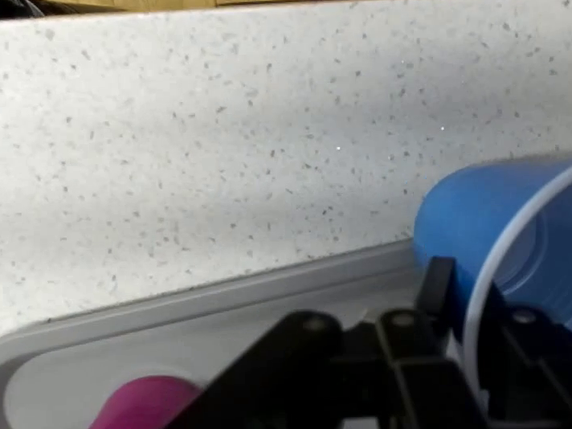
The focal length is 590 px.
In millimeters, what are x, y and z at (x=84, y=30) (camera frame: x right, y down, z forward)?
(-80, -74, 249)

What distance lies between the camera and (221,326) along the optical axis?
0.295 metres

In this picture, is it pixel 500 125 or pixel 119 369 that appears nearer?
pixel 500 125

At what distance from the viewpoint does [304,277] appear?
0.284 metres

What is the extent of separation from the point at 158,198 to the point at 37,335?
0.299 ft

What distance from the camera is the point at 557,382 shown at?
3.74 inches

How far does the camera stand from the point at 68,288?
29.0cm

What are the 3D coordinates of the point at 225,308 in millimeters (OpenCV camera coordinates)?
(-29, 47, 292)

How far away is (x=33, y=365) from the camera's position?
0.989 ft

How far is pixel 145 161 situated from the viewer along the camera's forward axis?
0.268 meters

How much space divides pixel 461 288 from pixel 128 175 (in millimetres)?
172

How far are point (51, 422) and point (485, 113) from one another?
26.5 cm

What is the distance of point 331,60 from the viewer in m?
0.250

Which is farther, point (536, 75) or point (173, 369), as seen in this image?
point (173, 369)

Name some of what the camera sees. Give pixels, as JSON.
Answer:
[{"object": "cup", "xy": [474, 201]}]

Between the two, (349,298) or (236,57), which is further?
(349,298)
